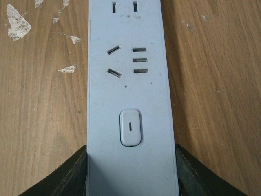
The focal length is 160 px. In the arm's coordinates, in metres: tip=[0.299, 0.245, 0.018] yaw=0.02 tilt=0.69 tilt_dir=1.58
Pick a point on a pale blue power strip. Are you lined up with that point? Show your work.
Pale blue power strip: at (129, 81)
Where the gripper would land if lowered vertically: (132, 153)
Gap right in the picture: about -0.001 m
Gap up in the picture: about 0.039 m
Picture right, in the arm's axes = (cos(yaw), sin(yaw)) = (cos(0.02), sin(0.02)) = (1.000, 0.020)
Picture up, in the arm's axes = (-sin(yaw), cos(yaw)) = (-0.020, 1.000)
Move = gap right * picture right + gap up * picture up = -0.001 * (1.000, 0.020) + 0.039 * (-0.020, 1.000) = (-0.002, 0.039) m
New position = tip + move = (0.299, 0.245) + (-0.002, 0.039) = (0.297, 0.284) m
Length of the move = sqrt((-0.002)^2 + 0.039^2) = 0.039 m
Lined up (within 0.02 m)? 0.039 >= 0.02, so no
